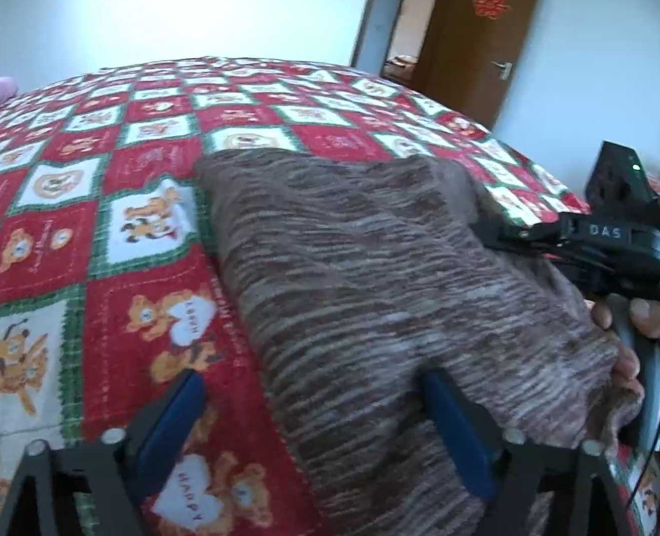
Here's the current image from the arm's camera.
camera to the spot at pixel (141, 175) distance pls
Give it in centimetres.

21.6 cm

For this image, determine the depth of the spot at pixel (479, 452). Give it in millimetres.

63 mm

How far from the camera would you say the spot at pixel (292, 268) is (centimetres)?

12.7 cm

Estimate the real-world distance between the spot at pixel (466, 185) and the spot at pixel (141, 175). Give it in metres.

0.265 m

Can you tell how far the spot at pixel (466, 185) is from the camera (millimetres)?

223 mm

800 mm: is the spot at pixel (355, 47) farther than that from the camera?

Yes

